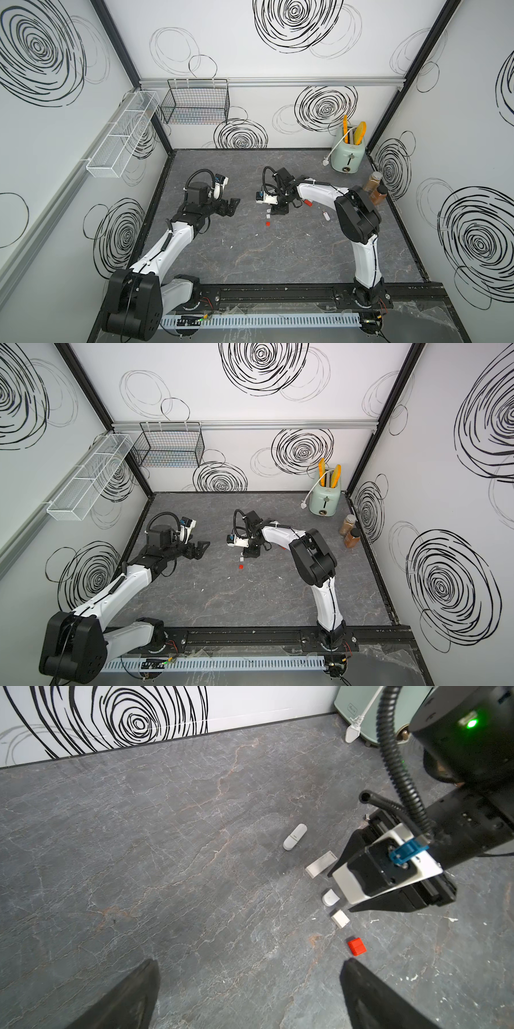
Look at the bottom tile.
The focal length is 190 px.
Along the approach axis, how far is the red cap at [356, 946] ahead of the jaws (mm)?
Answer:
112 mm
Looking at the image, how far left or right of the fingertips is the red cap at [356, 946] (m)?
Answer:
right: 0.139 m
